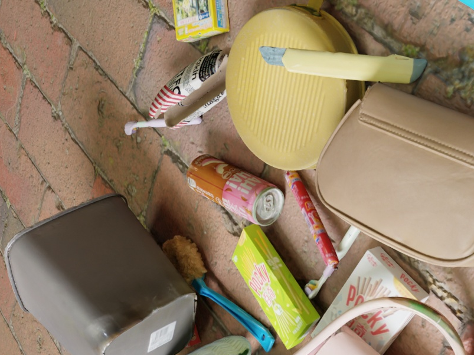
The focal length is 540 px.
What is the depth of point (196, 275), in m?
0.803
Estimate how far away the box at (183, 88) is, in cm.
78.4
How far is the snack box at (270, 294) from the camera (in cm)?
72.9
